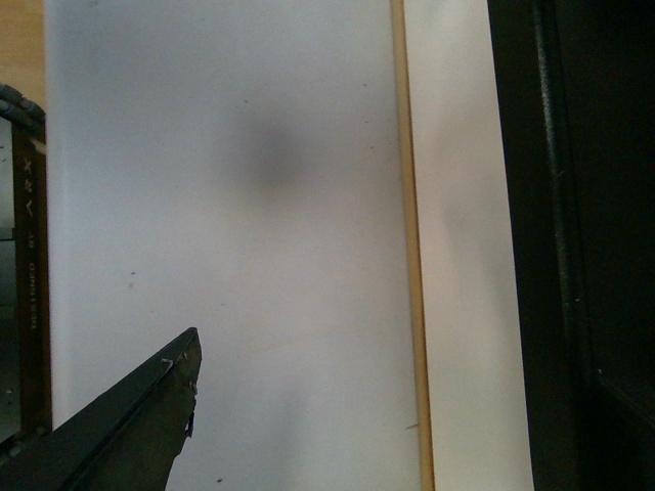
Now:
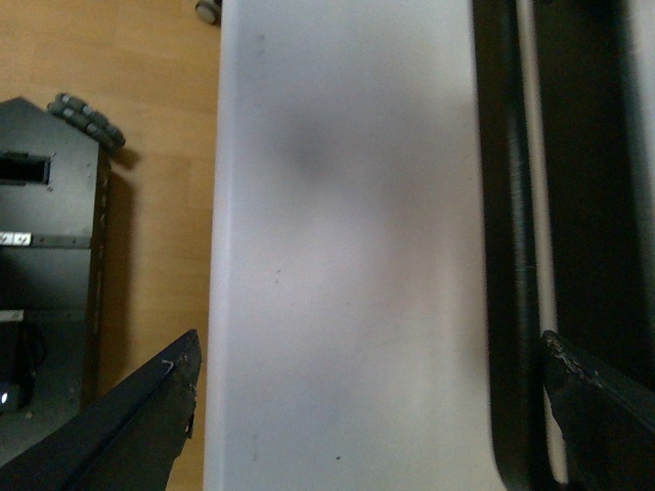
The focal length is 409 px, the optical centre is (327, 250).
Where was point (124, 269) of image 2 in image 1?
hidden
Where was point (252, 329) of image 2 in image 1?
[102, 346]
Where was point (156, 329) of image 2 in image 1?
hidden
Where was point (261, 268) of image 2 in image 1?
[110, 272]
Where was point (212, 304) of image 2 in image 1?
[50, 319]
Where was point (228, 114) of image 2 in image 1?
[55, 83]
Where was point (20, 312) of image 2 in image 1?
out of view
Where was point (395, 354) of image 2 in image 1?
[285, 357]
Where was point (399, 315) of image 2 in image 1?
[289, 312]
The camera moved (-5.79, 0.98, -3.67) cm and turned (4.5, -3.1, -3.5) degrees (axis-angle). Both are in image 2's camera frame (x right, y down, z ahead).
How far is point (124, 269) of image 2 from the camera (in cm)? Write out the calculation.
Same point in image 1: hidden, so can't triangulate
Estimated depth ≈ 90.2 cm
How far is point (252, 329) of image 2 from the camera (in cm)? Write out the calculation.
Same point in image 1: (102, 346)
Lens distortion: small
Without the rotation = (102, 346) rotated by (-4.5, 3.1, 3.5) degrees = (120, 364)
Shift in x = 120 − 252 = -132 px
Pixels from centre = 120 − 327 = -207 px
Depth = (focal length × move right − pixels from centre × move ahead) / shift = (409 × (-5.79) − (-207) × (-3.67)) / (-132) = (-2368.11 − 759.69) / (-132) = -3127.8 / (-132) = 23.7 cm
